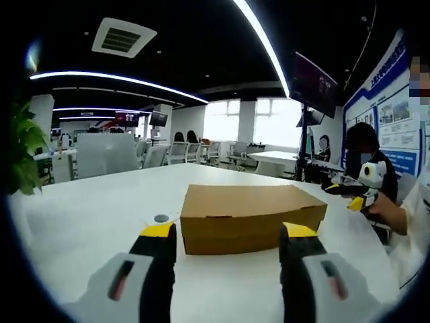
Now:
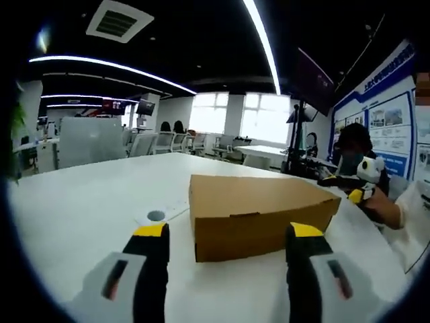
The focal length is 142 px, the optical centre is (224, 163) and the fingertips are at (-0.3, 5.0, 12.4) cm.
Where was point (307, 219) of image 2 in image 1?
[296, 220]
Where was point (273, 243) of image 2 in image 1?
[267, 241]
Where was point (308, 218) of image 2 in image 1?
[297, 220]
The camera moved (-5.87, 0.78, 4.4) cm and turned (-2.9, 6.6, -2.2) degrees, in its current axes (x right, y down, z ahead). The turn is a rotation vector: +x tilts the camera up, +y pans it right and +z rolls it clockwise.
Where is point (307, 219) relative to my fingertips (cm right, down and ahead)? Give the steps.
In image 1: (296, 220)
Lens distortion: too large to triangulate
Depth ≈ 19.8 cm
Right of the camera ≈ 14.0 cm
Down from the camera ≈ 9.4 cm
Offset = (right, down, depth) - fingertips = (14.0, 9.4, 19.8) - (-0.3, 5.0, 12.4) = (14.3, 4.4, 7.4) cm
Between the fingers? no
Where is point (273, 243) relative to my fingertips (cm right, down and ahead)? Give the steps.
In image 1: (267, 241)
Lens distortion: too large to triangulate
Depth ≈ 19.5 cm
Right of the camera ≈ 8.0 cm
Down from the camera ≈ 13.2 cm
Offset = (right, down, depth) - fingertips = (8.0, 13.2, 19.5) - (-0.3, 5.0, 12.4) = (8.3, 8.2, 7.1) cm
Between the fingers? no
